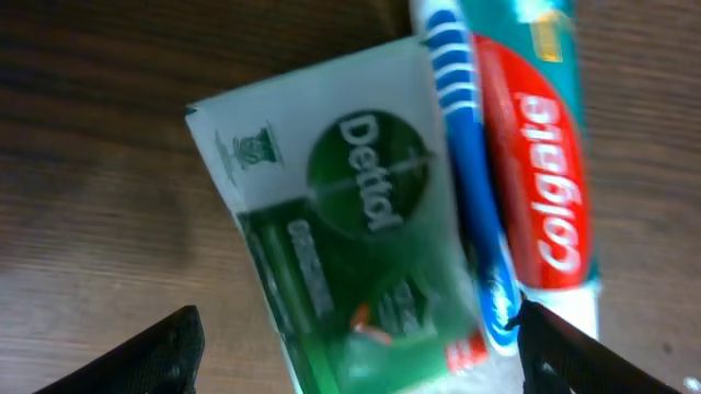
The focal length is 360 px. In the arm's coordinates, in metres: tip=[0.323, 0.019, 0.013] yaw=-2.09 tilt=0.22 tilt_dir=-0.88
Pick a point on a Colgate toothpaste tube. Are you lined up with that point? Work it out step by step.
Colgate toothpaste tube: at (521, 27)
Spot straight below the gripper: (346, 326)
Offset right in the picture ~ 0.038 m
Offset up in the picture ~ 0.074 m
Picture right, in the arm's axes = (cos(yaw), sin(yaw)) = (cos(-2.09), sin(-2.09)) = (-0.496, -0.868)
Picture up, in the arm's axes = (-sin(yaw), cos(yaw)) = (0.868, -0.496)
Move = offset right * picture right + offset up * picture up = 0.038 * (-0.496, -0.868) + 0.074 * (0.868, -0.496) = (0.045, -0.070) m
Target = tip + move = (0.323, 0.019) + (0.045, -0.070) = (0.368, -0.051) m
Distance to move = sqrt(0.045**2 + (-0.070)**2) = 0.083 m
Lined up (within 0.02 m)? 0.083 >= 0.02, so no
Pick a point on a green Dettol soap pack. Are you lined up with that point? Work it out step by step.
Green Dettol soap pack: at (320, 140)
Spot straight below the gripper: (346, 326)
Offset right in the picture ~ -0.006 m
Offset up in the picture ~ 0.049 m
Picture right, in the arm's axes = (cos(yaw), sin(yaw)) = (cos(-2.09), sin(-2.09)) = (-0.496, -0.868)
Picture up, in the arm's axes = (-sin(yaw), cos(yaw)) = (0.868, -0.496)
Move = offset right * picture right + offset up * picture up = -0.006 * (-0.496, -0.868) + 0.049 * (0.868, -0.496) = (0.046, -0.019) m
Target = tip + move = (0.323, 0.019) + (0.046, -0.019) = (0.369, 0.000) m
Distance to move = sqrt(0.046**2 + (-0.019)**2) = 0.050 m
Lined up (within 0.02 m)? 0.050 >= 0.02, so no
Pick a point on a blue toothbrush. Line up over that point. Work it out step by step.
Blue toothbrush: at (439, 20)
Spot straight below the gripper: (346, 326)
Offset right in the picture ~ 0.020 m
Offset up in the picture ~ 0.075 m
Picture right, in the arm's axes = (cos(yaw), sin(yaw)) = (cos(-2.09), sin(-2.09)) = (-0.496, -0.868)
Picture up, in the arm's axes = (-sin(yaw), cos(yaw)) = (0.868, -0.496)
Move = offset right * picture right + offset up * picture up = 0.020 * (-0.496, -0.868) + 0.075 * (0.868, -0.496) = (0.055, -0.055) m
Target = tip + move = (0.323, 0.019) + (0.055, -0.055) = (0.378, -0.036) m
Distance to move = sqrt(0.055**2 + (-0.055)**2) = 0.078 m
Already lined up (within 0.02 m)? 0.078 >= 0.02, so no
